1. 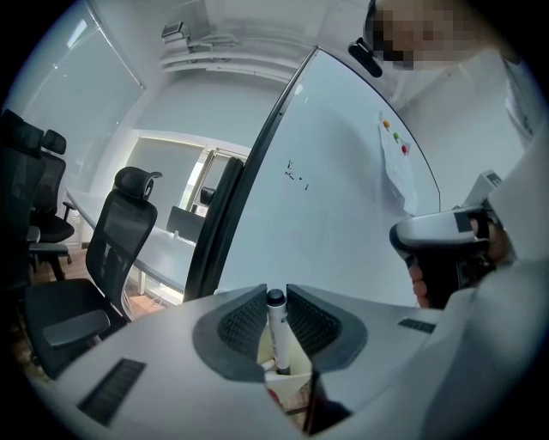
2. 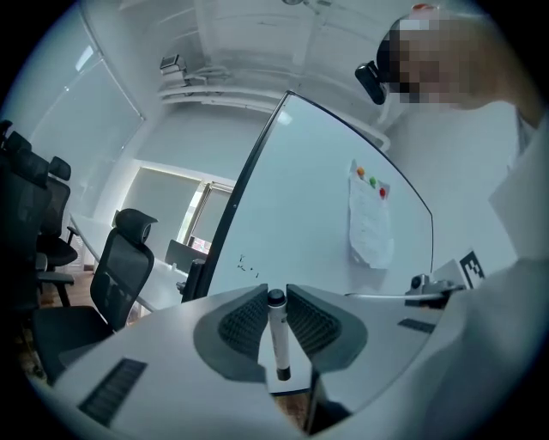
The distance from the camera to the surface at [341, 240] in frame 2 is 28 cm.
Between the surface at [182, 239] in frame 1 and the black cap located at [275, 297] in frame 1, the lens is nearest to the black cap located at [275, 297] in frame 1.
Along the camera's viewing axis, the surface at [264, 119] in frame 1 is 116 cm out.
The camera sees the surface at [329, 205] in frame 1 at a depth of 20 cm.
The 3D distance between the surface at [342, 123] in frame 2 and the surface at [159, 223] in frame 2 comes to 182 cm.
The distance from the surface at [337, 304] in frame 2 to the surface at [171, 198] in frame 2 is 180 cm.
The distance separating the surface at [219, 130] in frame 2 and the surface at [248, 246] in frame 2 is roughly 178 cm.
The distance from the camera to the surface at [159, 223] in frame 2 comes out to 121 cm.
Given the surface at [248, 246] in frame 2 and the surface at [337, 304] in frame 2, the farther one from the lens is the surface at [248, 246] in frame 2.
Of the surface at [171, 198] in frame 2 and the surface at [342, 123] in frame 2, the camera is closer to the surface at [342, 123] in frame 2.
